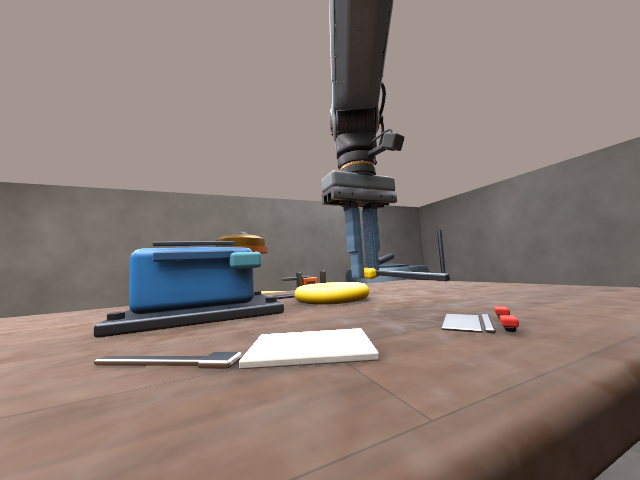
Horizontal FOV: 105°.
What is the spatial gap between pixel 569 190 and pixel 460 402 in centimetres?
255.8

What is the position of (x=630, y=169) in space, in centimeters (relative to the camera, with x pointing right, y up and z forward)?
(203.5, 46.2, 160.4)

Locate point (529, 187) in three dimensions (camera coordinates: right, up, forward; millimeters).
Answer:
(1810, 454, 2115)

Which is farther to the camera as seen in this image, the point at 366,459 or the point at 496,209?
the point at 496,209

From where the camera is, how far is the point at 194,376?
21.5 cm

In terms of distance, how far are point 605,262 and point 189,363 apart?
2581 mm

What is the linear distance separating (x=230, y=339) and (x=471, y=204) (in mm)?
2888

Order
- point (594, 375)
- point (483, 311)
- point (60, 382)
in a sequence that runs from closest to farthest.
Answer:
point (594, 375), point (60, 382), point (483, 311)

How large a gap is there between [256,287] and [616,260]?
270.4 centimetres

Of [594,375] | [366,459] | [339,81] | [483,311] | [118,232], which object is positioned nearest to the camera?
[366,459]

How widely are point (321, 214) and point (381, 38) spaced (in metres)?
2.35

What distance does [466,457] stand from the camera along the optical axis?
113mm

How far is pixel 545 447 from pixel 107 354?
0.41 m

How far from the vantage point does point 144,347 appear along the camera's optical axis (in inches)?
12.27

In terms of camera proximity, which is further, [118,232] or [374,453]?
[118,232]

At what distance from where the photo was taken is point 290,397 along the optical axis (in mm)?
171

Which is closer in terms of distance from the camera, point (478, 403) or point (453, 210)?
point (478, 403)

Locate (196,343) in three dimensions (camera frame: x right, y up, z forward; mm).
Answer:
(-160, -134, 316)

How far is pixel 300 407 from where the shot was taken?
0.518 ft

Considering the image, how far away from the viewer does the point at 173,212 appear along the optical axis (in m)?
2.10

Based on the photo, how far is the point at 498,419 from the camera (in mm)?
135

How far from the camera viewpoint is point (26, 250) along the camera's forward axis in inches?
67.36

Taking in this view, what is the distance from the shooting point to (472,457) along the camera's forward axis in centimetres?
11.4
